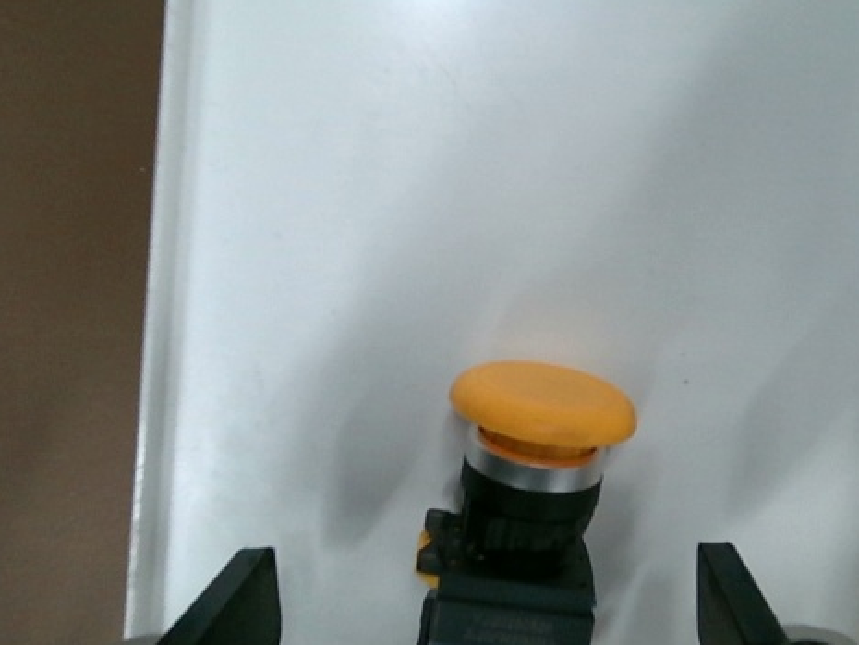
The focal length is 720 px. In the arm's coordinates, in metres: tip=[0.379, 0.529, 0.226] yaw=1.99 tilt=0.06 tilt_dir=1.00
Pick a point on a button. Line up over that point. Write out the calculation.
Button: at (525, 498)
Spot straight below the gripper: (491, 480)
Offset right in the picture ≈ 0.010 m
Offset up in the picture ≈ -0.005 m
Picture right, in the arm's axes = (cos(yaw), sin(yaw)) = (cos(1.99), sin(1.99)) = (-0.407, 0.913)
Picture up, in the arm's axes = (-sin(yaw), cos(yaw)) = (-0.913, -0.407)
Move = offset right × picture right + offset up × picture up = 0.010 × (-0.407, 0.913) + (-0.005) × (-0.913, -0.407) = (0.000, 0.011) m
Goal = tip + move = (0.379, 0.529) + (0.000, 0.011) = (0.379, 0.540) m
Length of the move = √(0.000² + 0.011²) = 0.011 m
Lined up before the move (within 0.02 m)? 0.011 < 0.02, so yes
